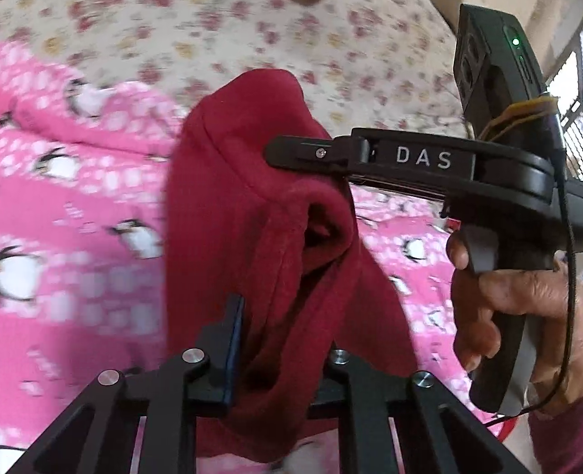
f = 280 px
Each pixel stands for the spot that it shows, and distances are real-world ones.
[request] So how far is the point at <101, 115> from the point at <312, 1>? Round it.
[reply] Around 34 cm
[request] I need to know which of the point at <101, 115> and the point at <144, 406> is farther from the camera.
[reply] The point at <101, 115>
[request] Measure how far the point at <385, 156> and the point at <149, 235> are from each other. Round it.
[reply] Around 21 cm
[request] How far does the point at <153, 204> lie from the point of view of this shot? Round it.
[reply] Around 25 cm
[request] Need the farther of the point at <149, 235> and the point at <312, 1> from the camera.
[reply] The point at <312, 1>
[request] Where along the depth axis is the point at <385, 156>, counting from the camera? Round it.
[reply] Around 9 cm
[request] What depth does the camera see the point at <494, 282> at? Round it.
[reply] Around 10 cm
